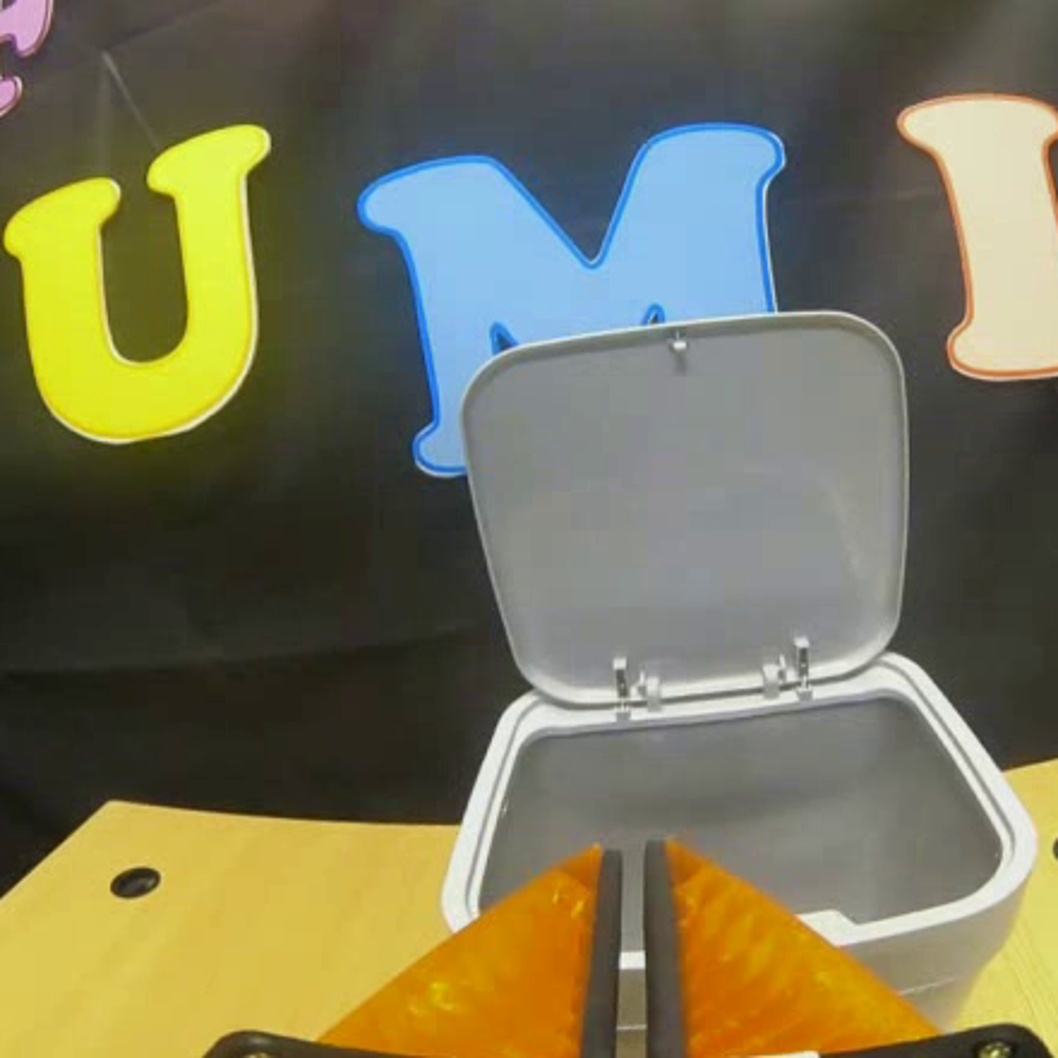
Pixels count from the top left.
camera depth of the bin lid at (684, 447): 343 mm
true width of the bin lid at (684, 447): 207 mm
